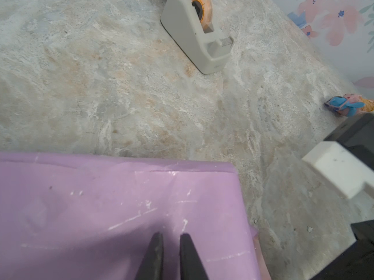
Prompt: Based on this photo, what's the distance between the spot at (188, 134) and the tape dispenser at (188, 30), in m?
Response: That's roughly 0.14 m.

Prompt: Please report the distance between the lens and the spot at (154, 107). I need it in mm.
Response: It's about 228 mm away.

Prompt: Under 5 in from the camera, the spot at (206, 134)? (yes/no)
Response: no

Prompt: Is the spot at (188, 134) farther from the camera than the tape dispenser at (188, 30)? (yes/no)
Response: no

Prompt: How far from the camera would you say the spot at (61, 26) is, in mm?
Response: The depth is 224 mm.

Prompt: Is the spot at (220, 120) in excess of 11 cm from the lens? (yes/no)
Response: yes

